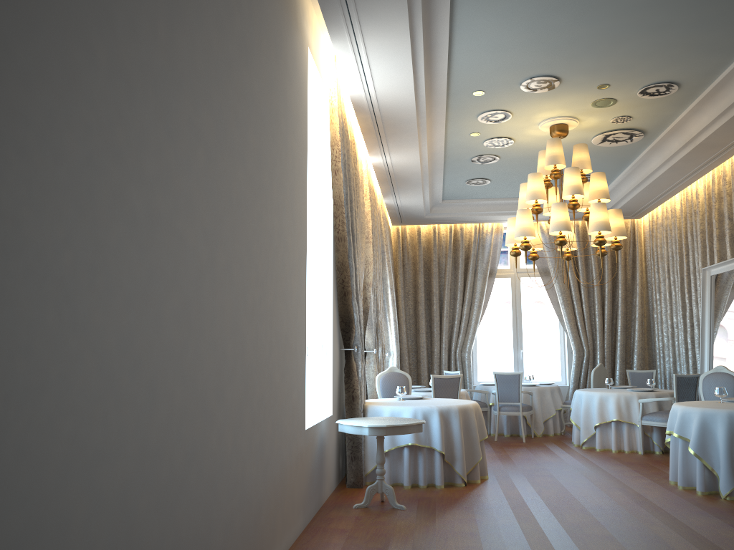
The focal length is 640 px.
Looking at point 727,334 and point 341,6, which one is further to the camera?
point 727,334

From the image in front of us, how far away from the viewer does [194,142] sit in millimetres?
2861

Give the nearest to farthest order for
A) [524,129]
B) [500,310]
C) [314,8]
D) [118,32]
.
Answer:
[118,32] → [314,8] → [524,129] → [500,310]

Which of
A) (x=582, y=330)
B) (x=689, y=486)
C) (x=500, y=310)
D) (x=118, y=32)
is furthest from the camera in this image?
(x=500, y=310)

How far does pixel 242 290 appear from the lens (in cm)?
354

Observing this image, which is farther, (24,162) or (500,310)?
(500,310)

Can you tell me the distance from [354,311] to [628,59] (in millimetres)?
3833

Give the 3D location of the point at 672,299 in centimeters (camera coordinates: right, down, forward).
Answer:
(542, 44, 1127)

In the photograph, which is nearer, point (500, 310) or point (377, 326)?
point (377, 326)

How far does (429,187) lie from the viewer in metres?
10.8

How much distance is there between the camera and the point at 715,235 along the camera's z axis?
9.42 meters

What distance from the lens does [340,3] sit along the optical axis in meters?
4.91

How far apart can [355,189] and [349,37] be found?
2380 millimetres

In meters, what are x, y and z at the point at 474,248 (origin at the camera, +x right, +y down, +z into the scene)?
(2.18, -0.55, 12.93)

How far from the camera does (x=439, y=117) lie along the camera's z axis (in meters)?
7.82

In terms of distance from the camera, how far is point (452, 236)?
13.0 m

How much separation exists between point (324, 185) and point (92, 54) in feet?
15.9

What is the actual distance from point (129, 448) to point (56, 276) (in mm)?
724

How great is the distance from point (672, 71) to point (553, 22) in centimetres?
184

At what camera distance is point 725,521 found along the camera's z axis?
5.19 m

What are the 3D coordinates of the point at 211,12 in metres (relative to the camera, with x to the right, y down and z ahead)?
(-0.76, -1.29, 3.11)

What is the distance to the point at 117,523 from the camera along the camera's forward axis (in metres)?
2.11

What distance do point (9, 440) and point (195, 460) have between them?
129 cm
